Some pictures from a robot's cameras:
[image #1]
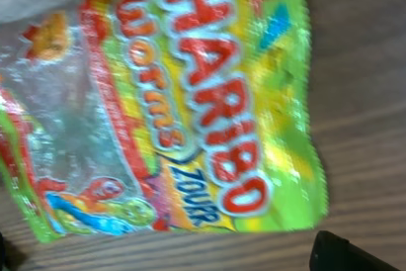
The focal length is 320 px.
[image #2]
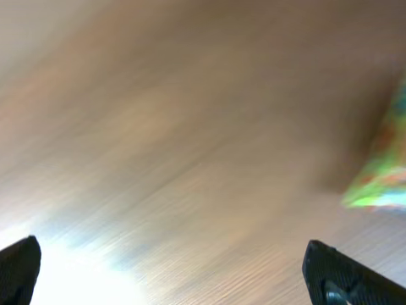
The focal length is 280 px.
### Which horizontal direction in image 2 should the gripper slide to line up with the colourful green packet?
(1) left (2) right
(2)

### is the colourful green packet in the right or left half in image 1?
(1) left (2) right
(1)

